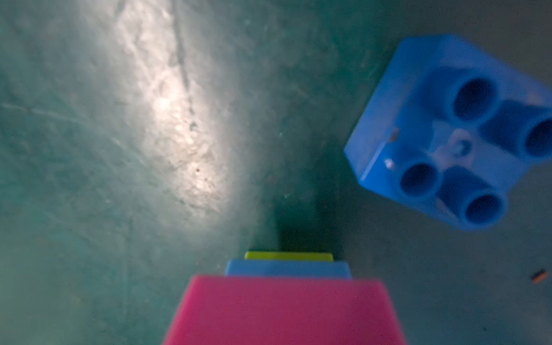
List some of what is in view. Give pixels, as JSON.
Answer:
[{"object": "pink brick", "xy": [283, 331]}]

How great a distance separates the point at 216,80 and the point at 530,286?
132mm

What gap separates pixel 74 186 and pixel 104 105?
31 mm

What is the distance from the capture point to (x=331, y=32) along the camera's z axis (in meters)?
0.06

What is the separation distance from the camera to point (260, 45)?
0.06 m

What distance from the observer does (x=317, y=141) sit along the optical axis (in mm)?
70

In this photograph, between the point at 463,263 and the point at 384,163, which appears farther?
the point at 463,263

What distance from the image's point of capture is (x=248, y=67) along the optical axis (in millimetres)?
63

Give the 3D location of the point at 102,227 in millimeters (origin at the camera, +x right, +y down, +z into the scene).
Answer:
(-63, 19, 87)

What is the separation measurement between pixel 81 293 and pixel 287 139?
108 mm

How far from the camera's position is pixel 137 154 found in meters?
0.07

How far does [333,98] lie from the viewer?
0.07 metres

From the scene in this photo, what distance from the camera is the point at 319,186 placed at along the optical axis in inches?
2.98

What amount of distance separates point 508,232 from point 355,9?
0.09 meters

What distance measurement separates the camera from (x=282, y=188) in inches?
3.02

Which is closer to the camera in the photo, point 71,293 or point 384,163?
point 384,163

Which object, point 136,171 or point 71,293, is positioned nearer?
point 136,171

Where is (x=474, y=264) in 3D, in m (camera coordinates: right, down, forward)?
(0.073, 0.031, 0.084)
